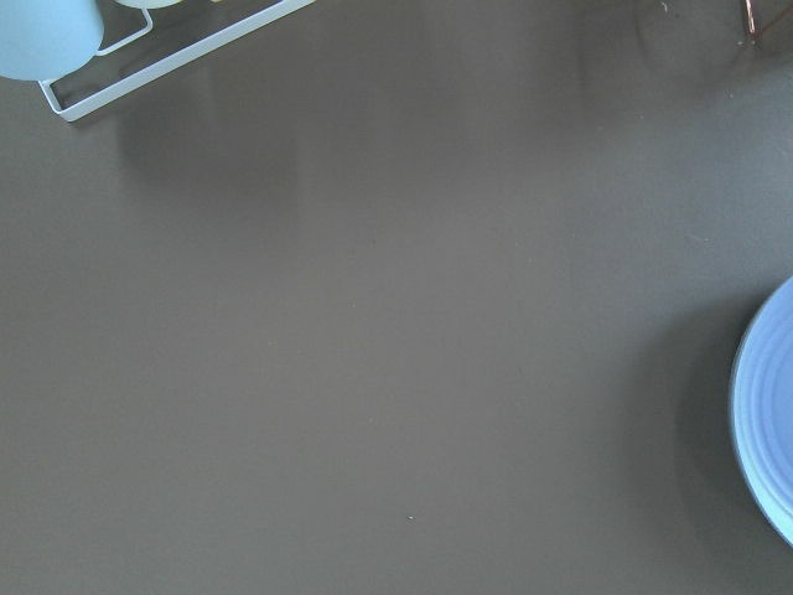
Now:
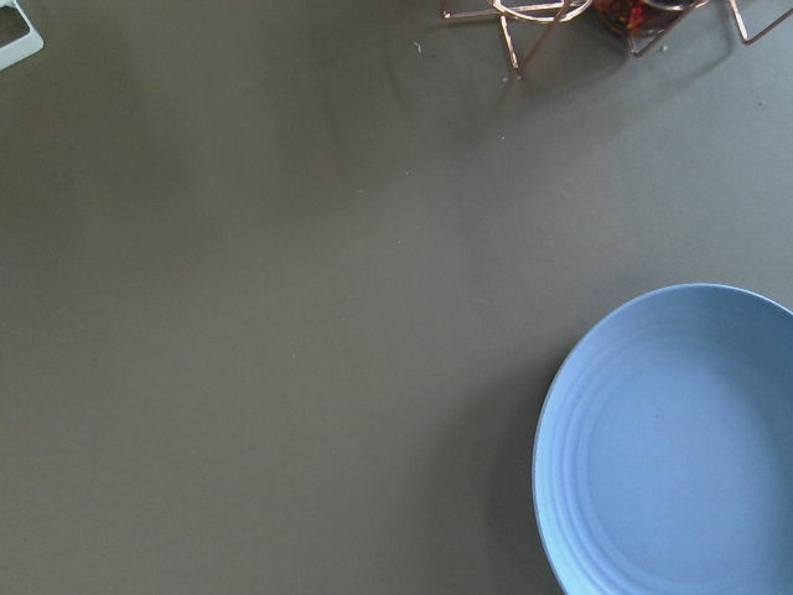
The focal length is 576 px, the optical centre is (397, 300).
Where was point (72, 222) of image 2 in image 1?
[368, 129]
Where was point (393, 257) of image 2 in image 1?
[624, 188]
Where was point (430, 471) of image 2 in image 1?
[635, 374]
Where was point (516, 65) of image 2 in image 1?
[752, 30]
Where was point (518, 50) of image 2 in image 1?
[757, 17]
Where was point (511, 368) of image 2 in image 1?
[715, 298]
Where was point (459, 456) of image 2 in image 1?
[661, 366]
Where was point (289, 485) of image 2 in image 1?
[517, 365]
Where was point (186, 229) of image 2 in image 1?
[455, 145]
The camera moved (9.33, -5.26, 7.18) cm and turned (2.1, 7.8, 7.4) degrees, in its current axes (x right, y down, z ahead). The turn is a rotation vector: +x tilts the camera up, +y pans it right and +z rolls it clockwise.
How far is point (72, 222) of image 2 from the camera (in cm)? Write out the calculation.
In image 1: (368, 129)
Lens distortion: small
Corrected for the turn = (368, 129) rotated by (-2.1, -7.8, -7.4) degrees = (268, 159)
Disparity in x = 268 - 72 = 196 px
Pixels from centre = 268 - 397 = -129 px
Depth = (focal length × move right - pixels from centre × move ahead) / disparity = (576 × 9.33 - (-129) × 7.18) / 196 = (5374.08 - (-926.22)) / 196 = 6300.3 / 196 = 32.1 cm
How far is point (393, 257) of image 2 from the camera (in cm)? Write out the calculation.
In image 1: (624, 188)
Lens distortion: small
Corrected for the turn = (624, 188) rotated by (-2.1, -7.8, -7.4) degrees = (523, 192)
Disparity in x = 523 - 393 = 130 px
Pixels from centre = 523 - 397 = 126 px
Depth = (focal length × move right - pixels from centre × move ahead) / disparity = (576 × 9.33 - 126 × 7.18) / 130 = (5374.08 - 904.68) / 130 = 4469.4 / 130 = 34.4 cm
